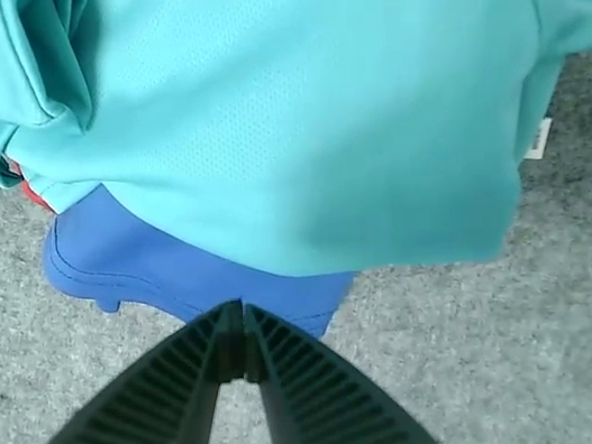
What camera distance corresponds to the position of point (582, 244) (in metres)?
0.22

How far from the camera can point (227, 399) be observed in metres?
0.26

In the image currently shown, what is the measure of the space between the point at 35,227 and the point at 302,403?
22.4 centimetres

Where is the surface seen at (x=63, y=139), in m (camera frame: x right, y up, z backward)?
(-0.078, 0.028, -0.168)

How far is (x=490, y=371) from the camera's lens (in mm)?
229

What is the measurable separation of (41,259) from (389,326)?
0.19 m

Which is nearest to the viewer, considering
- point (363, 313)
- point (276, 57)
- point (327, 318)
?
point (276, 57)

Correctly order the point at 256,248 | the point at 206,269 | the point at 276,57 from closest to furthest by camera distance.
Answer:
1. the point at 276,57
2. the point at 256,248
3. the point at 206,269

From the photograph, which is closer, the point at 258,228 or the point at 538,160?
the point at 258,228

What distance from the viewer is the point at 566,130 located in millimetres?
214

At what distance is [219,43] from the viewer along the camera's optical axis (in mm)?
144

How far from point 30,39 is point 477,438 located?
9.43 inches

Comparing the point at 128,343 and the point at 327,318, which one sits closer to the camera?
the point at 327,318

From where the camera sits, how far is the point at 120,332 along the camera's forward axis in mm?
264

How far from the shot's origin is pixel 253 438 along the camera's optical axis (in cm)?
25.5

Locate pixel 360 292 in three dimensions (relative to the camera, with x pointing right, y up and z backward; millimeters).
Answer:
(30, -33, -236)

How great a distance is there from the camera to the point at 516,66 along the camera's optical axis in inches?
5.38

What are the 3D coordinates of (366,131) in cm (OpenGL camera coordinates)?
(1.9, 2.5, -14.1)

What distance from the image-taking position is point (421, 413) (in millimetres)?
238

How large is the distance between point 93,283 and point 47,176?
5.2cm

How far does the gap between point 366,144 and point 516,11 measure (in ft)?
0.16

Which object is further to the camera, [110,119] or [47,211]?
[47,211]

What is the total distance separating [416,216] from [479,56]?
0.05m
